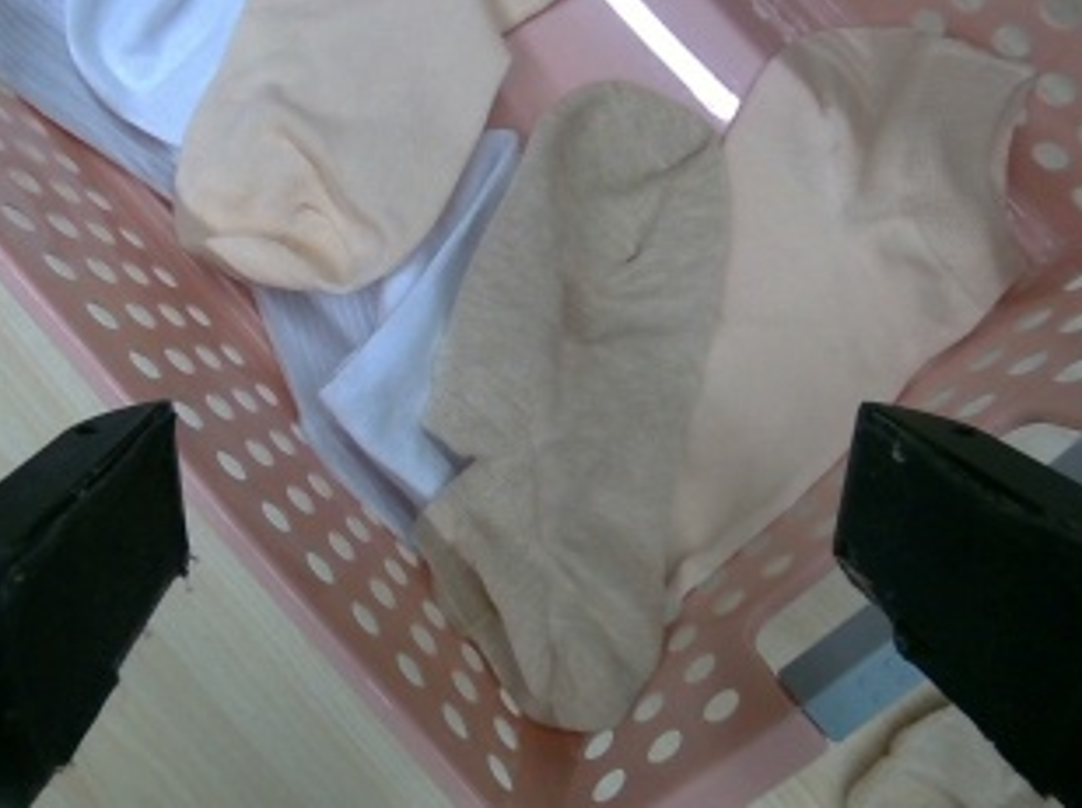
If someone looks at a mirrored copy of this photo, which side, left or right, should they search for the pink basket near (1069, 362)?
Answer: Left.
Which side of the image has the pink basket near (1069, 362) in it, left or right?
Answer: Right.
